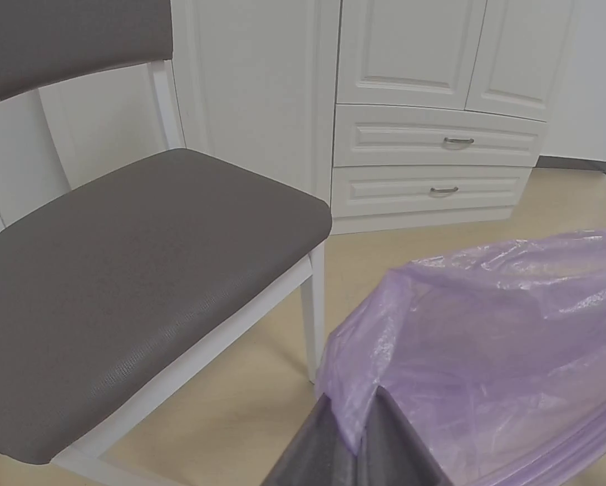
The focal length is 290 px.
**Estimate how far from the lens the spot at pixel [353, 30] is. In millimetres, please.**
Around 586 millimetres

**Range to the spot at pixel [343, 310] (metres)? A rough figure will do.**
Around 0.75 metres

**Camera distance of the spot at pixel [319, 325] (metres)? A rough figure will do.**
Around 0.46 metres

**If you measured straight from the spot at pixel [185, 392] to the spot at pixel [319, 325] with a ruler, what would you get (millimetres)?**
Around 371 millimetres

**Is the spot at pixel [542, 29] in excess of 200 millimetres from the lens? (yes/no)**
Yes

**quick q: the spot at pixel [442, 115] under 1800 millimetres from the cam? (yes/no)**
Yes

